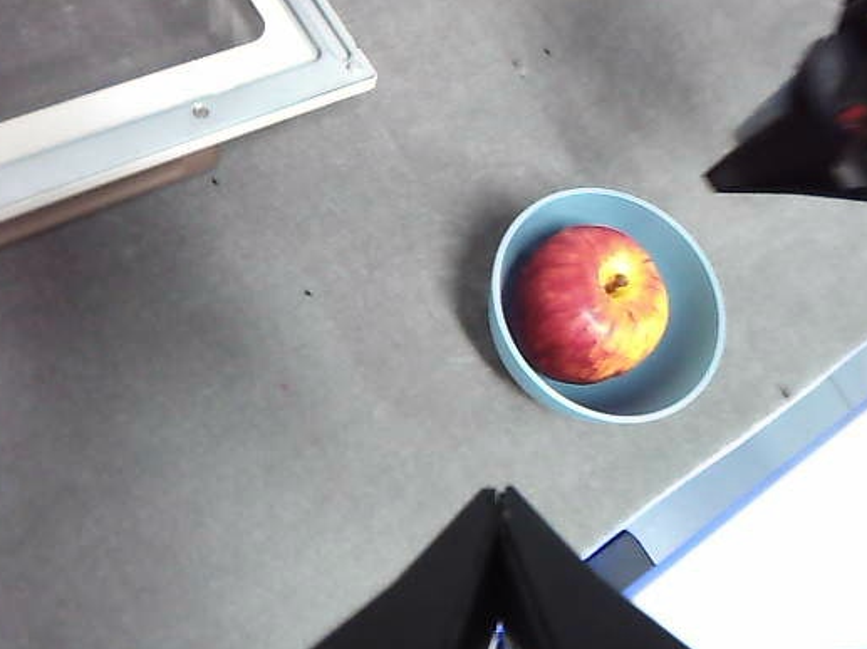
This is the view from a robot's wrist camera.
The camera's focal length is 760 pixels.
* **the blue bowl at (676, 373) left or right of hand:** right
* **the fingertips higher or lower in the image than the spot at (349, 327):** lower
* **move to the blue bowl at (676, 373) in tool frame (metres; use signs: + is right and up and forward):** 0.089, -0.068, 0.239
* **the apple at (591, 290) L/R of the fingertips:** right
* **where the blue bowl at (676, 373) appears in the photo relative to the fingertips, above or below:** above
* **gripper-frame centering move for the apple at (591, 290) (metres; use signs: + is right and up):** 0.043, -0.021
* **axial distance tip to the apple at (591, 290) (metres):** 0.222
